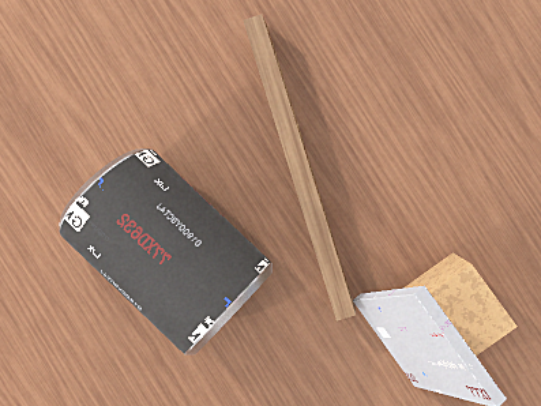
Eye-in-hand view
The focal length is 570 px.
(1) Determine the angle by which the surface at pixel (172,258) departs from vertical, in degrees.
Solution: 77
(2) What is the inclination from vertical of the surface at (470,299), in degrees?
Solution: 90
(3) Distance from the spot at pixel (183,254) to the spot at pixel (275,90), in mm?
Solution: 118
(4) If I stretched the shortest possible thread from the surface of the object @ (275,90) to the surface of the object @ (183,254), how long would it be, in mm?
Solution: 28
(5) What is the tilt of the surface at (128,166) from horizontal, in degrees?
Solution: 45
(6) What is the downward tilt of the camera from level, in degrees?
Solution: 82
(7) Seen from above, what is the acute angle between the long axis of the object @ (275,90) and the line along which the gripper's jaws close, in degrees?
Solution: 75
